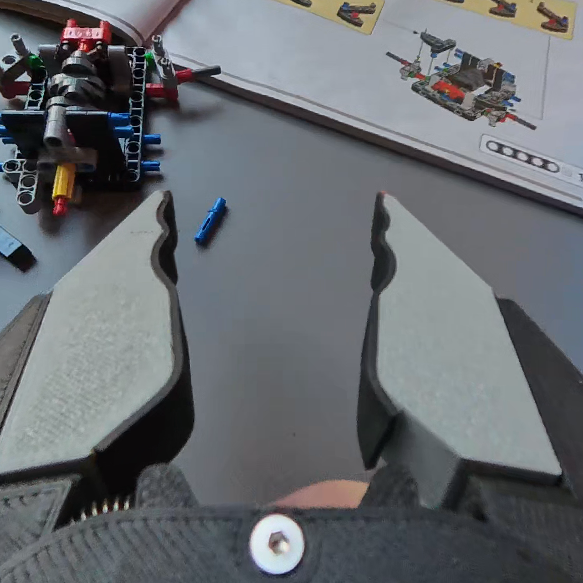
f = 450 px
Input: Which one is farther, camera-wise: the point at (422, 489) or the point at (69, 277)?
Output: the point at (69, 277)
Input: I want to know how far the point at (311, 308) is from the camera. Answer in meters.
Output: ~0.192 metres
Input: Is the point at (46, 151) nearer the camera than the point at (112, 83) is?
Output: yes
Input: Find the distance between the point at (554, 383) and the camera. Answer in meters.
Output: ~0.078 metres
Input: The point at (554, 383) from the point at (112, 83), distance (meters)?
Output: ~0.228 metres
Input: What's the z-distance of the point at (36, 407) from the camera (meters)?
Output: ~0.070 metres
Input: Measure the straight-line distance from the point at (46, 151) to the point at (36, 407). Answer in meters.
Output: ~0.146 metres
